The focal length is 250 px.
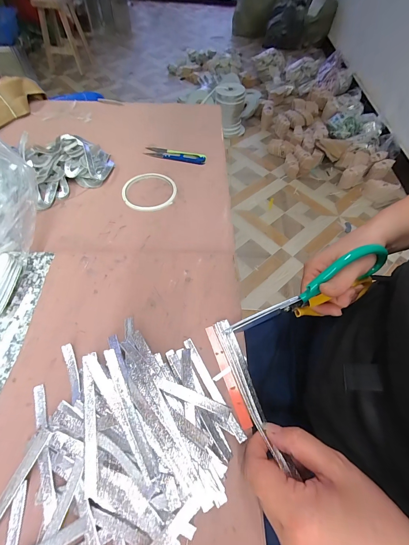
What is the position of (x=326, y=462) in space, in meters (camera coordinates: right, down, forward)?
(0.089, 0.139, 0.186)

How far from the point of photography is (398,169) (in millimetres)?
1576

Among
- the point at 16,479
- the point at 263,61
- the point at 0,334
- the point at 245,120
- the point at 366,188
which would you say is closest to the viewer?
the point at 16,479

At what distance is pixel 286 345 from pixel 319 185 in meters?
1.476

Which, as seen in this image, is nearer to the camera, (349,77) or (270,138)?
(270,138)

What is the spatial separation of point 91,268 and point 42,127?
0.443 m

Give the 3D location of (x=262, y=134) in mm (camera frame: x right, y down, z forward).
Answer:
(427, -1014, 1870)

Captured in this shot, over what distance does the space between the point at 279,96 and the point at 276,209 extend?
123.6 cm

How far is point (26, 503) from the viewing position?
0.195m

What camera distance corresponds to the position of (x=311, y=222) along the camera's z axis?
4.609 ft

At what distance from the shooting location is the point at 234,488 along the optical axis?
0.684 feet

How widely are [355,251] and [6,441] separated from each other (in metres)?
0.363

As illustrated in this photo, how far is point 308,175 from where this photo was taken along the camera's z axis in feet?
5.194

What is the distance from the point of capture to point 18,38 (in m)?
1.561

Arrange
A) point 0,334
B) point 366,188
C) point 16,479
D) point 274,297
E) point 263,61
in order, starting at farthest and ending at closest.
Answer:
1. point 263,61
2. point 366,188
3. point 274,297
4. point 0,334
5. point 16,479

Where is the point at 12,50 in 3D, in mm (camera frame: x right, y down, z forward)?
(-1147, -1326, 1517)

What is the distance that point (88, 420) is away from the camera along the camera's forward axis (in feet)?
0.654

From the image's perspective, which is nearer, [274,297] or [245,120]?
[274,297]

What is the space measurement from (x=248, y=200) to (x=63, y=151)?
1147mm

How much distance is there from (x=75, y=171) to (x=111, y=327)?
0.297 metres

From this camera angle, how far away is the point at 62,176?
16.37 inches

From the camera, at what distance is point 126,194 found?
16.46 inches

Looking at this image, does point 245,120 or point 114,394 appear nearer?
point 114,394
